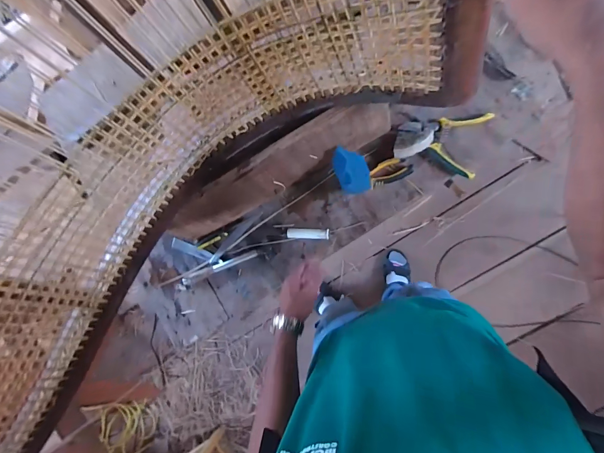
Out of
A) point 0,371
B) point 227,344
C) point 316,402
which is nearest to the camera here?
point 316,402

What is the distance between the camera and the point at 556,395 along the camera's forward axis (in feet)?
0.78

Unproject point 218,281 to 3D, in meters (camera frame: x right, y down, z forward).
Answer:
(-0.203, 0.136, 0.762)

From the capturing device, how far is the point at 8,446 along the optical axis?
0.51 m

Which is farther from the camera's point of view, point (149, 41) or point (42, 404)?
point (42, 404)

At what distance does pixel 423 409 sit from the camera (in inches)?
10.57

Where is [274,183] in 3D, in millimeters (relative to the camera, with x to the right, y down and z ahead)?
(-60, -93, 687)

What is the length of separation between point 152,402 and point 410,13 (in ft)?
6.32

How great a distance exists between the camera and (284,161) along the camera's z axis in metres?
0.63

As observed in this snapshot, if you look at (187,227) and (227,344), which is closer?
(187,227)

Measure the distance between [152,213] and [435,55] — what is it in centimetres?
52.5

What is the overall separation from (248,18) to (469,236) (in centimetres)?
119.1

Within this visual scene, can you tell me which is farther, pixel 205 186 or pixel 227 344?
pixel 227 344

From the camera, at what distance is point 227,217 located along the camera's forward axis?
72.0 centimetres

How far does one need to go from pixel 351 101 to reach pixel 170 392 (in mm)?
1645

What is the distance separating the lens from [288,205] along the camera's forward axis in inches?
28.75

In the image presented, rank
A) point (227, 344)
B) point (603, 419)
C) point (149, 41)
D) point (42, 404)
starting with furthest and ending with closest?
point (227, 344), point (42, 404), point (149, 41), point (603, 419)

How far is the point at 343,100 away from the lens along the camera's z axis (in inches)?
21.80

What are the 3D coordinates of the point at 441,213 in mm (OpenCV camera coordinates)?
(590, -55, 1309)

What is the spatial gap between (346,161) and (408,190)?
0.16 metres

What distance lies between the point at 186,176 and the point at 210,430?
4.625ft

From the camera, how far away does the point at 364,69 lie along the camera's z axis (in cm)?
47.0

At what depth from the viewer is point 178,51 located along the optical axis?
424 mm
